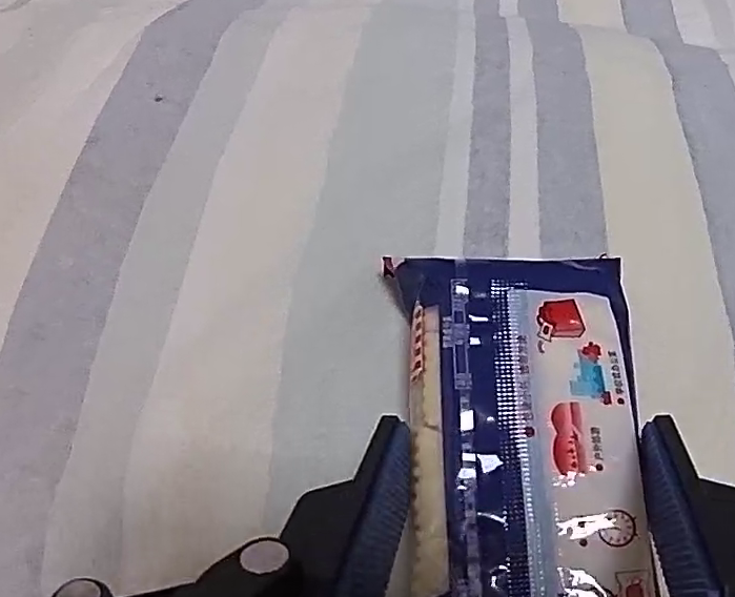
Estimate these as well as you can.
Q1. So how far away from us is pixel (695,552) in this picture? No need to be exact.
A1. 7cm

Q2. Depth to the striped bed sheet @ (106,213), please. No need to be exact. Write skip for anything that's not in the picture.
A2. 17cm

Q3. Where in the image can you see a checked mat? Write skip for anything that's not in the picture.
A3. skip

